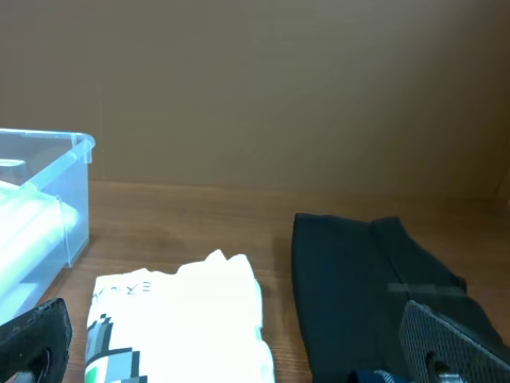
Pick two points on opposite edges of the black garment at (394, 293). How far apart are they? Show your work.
Actual size ~ 16.8 cm
Endpoints: (295, 299), (465, 290)
Size in pixels = sqrt((465 - 295)**2 + (299 - 290)**2) = 170 px
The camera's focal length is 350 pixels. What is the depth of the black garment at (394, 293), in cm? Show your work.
Distance = focal length * actual size / size in pixels = 350 * 16.8 / 170 = 34.6 cm
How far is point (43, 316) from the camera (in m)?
0.081
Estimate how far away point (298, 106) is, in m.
0.580
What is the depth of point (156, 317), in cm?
29.7
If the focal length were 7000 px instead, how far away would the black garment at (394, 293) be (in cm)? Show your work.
Distance = focal length * actual size / size in pixels = 7000 * 16.8 / 170 = 691.8 cm
